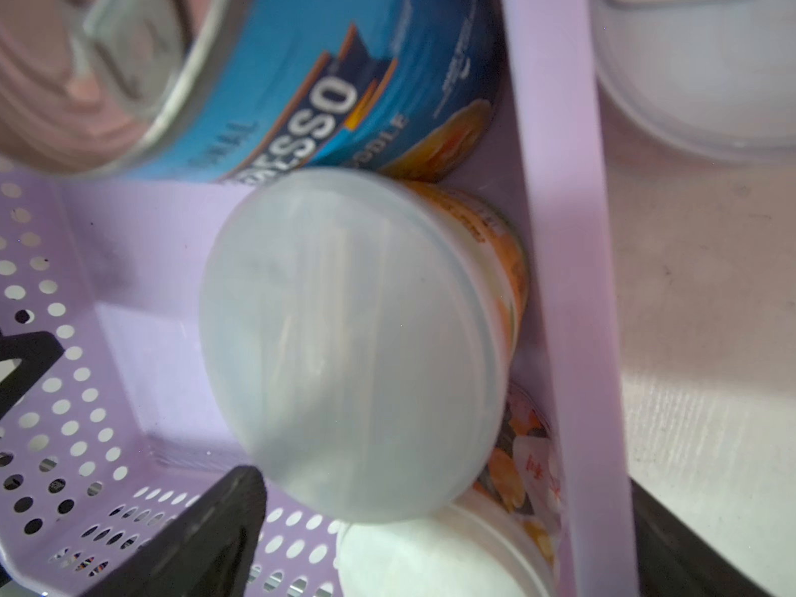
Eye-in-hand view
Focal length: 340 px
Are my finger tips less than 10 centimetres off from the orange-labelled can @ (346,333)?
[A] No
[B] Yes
B
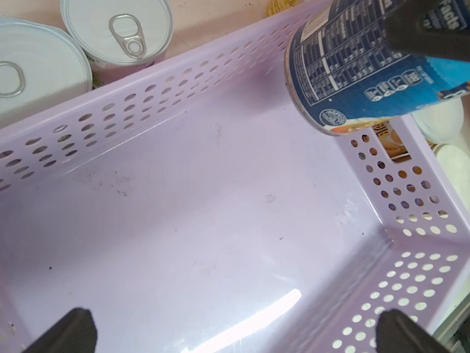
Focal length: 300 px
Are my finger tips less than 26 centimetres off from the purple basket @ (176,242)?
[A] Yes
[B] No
A
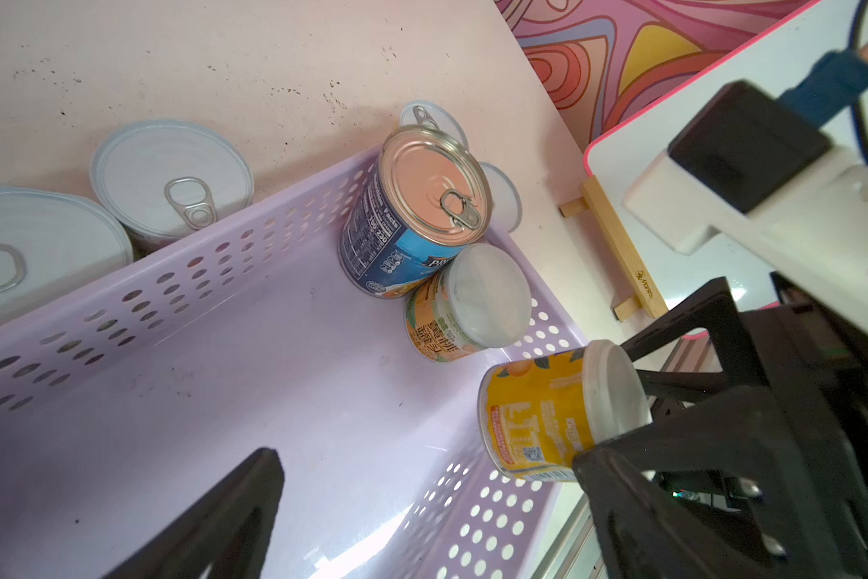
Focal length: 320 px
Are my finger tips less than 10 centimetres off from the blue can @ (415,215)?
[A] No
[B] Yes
A
